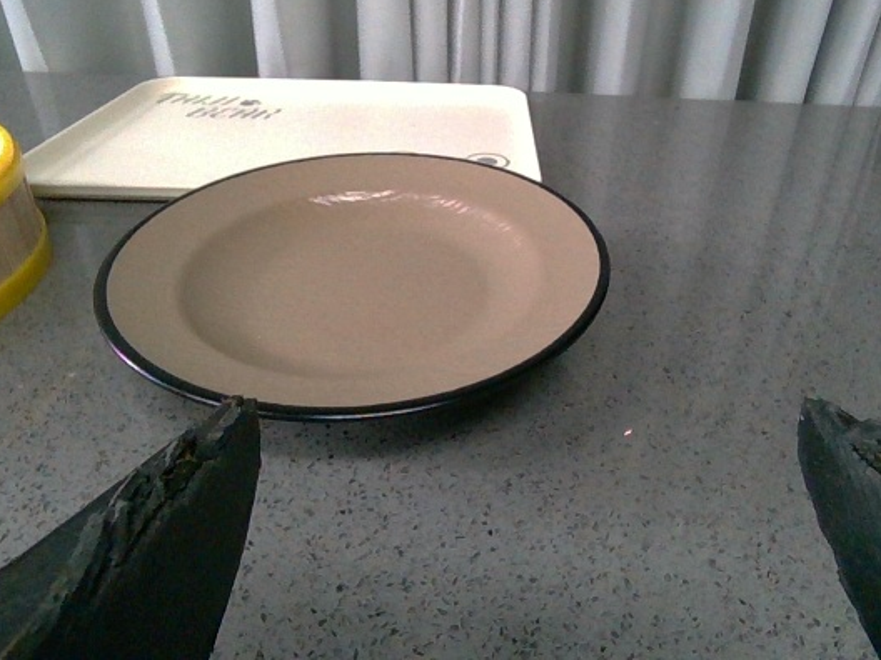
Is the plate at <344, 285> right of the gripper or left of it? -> My answer: left.
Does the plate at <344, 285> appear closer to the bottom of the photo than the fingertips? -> No.
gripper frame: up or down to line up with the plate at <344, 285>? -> The gripper should go down.
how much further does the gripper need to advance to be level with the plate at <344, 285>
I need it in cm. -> Roughly 21.9 centimeters.
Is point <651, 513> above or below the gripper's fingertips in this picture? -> Point <651, 513> appears below the gripper's fingertips in the picture.
